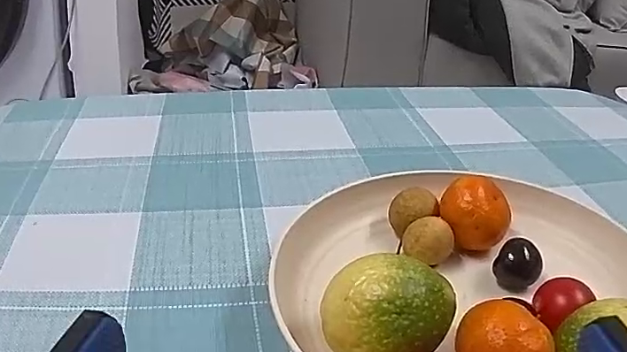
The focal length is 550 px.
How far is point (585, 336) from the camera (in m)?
0.11
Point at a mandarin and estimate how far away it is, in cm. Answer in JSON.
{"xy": [505, 349], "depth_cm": 17.8}
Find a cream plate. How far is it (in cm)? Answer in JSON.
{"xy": [366, 215], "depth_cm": 30.4}
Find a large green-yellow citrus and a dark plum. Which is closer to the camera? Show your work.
Large green-yellow citrus: at (388, 312), depth ≈ 18.9 cm
Dark plum: at (518, 264), depth ≈ 25.6 cm
Compare the depths: 18.9 < 25.6
Answer: large green-yellow citrus
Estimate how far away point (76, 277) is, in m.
0.25
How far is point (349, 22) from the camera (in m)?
1.12
